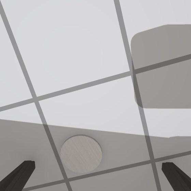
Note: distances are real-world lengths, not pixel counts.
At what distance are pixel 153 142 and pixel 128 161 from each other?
0.060 feet

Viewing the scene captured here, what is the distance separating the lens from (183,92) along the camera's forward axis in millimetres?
78

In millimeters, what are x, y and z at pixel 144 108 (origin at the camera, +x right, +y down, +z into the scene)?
(26, 7, 81)

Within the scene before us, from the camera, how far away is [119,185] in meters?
0.092

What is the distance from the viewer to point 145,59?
0.075 meters

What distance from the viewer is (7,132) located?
0.086 metres

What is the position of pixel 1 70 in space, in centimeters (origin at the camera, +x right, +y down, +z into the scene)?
(-4.9, -1.3, 7.8)

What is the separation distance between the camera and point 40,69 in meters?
0.078

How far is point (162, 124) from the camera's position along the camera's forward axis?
8.3 cm

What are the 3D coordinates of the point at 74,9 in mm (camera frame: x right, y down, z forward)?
(-10, -41, 71)

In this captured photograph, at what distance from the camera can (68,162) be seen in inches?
3.43

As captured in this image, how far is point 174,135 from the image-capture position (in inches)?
3.31

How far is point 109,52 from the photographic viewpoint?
7.5 cm
